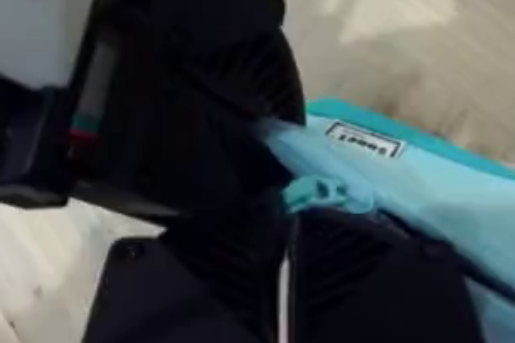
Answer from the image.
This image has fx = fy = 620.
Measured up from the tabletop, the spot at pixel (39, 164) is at 19.2 centimetres.
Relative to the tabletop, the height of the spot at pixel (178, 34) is 14.7 centimetres.
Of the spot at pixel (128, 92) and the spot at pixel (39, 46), the spot at pixel (128, 92) is lower.
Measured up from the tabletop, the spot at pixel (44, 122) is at 19.2 centimetres.
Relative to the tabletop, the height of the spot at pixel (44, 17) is 21.4 centimetres.
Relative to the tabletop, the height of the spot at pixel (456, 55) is 0.0 centimetres.
